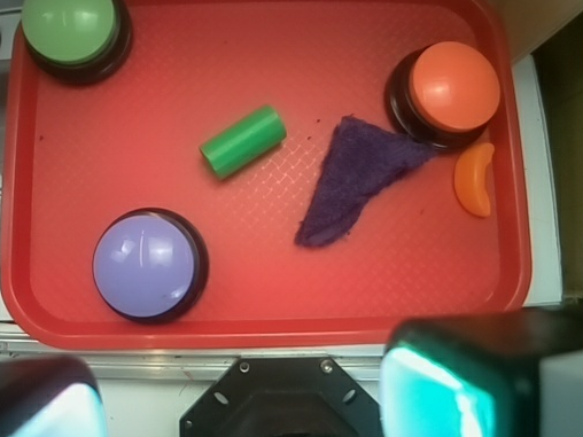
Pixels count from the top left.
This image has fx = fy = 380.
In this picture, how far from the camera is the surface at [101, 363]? Close to 0.289 m.
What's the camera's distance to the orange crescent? Approximately 0.344 m.
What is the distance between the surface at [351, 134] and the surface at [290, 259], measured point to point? Just about 0.114 m.
